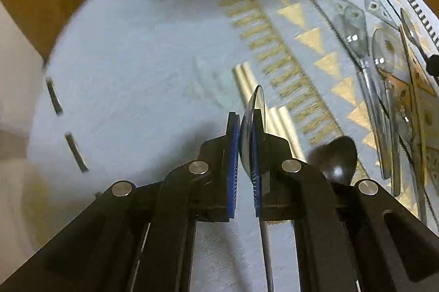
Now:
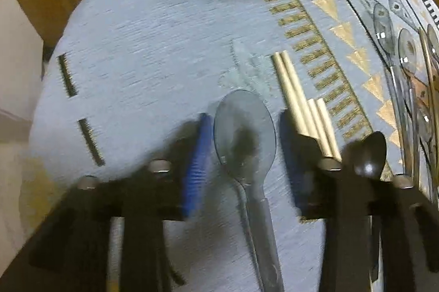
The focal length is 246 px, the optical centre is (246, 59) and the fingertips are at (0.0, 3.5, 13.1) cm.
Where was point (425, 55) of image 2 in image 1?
[406, 52]
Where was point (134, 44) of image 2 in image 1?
[109, 66]
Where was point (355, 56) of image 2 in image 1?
[324, 61]
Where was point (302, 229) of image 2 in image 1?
[270, 232]
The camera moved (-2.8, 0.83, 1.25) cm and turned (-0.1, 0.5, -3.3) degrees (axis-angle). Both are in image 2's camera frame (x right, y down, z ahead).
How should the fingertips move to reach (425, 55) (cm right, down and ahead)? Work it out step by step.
In image 1: (406, 52)
Lens distortion: too large to triangulate
Estimated depth ≈ 25.8 cm
Right of the camera ≈ 23.2 cm
Down from the camera ≈ -0.5 cm
From the fingertips = (right, down, depth) - fingertips = (23.2, -0.5, 25.8) - (0.0, 3.5, 13.1) = (23.2, -4.0, 12.7) cm
Is that point where the fingertips would close? no
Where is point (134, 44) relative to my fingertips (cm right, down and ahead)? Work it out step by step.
In image 1: (109, 66)
Lens distortion: too large to triangulate
Estimated depth ≈ 13.3 cm
Right of the camera ≈ -6.5 cm
Down from the camera ≈ -0.9 cm
From the fingertips = (right, down, depth) - fingertips = (-6.5, -0.9, 13.3) - (0.0, 3.5, 13.1) = (-6.5, -4.4, 0.2) cm
Is that point where the fingertips would close? no
